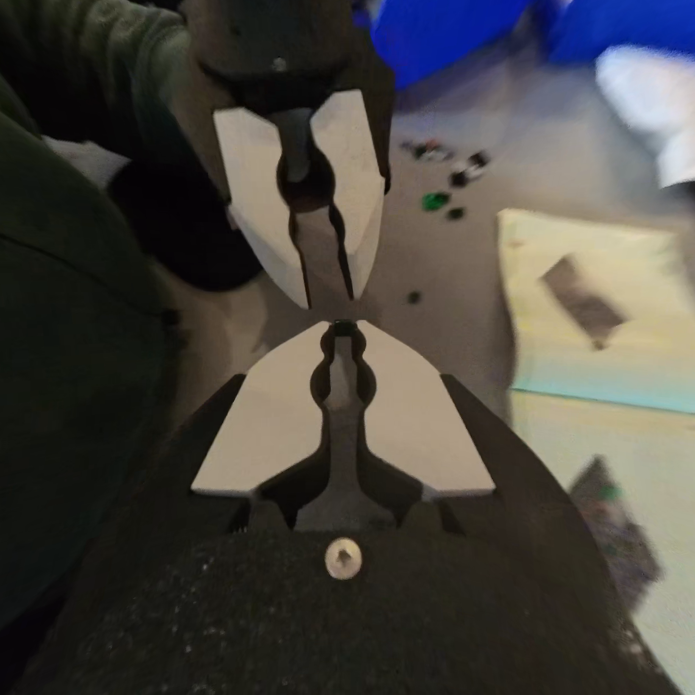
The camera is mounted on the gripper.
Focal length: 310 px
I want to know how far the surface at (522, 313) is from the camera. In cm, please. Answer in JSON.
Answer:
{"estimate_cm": 26.9}
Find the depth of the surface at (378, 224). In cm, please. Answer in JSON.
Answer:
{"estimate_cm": 14.1}
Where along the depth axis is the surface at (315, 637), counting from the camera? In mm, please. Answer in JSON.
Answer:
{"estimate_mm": 42}
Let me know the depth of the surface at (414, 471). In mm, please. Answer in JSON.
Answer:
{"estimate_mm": 67}
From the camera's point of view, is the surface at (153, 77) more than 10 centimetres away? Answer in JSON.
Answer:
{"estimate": true}
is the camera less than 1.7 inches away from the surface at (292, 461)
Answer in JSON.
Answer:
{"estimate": false}
